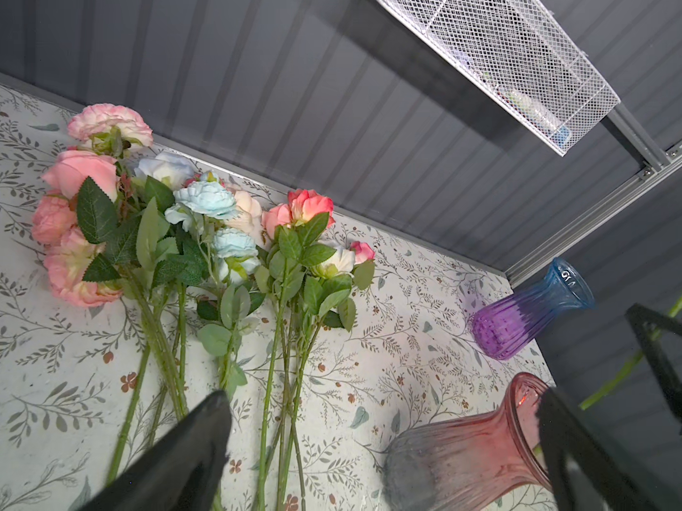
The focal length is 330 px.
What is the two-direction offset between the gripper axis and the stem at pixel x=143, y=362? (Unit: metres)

0.241 left, 0.180 down

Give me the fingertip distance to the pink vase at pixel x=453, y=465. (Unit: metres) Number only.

0.315

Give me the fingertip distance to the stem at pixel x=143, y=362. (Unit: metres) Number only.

0.349

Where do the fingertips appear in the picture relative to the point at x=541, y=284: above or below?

below

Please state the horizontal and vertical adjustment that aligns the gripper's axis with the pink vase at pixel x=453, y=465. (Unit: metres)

0.074 right, 0.276 down

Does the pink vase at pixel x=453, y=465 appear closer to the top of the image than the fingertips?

no

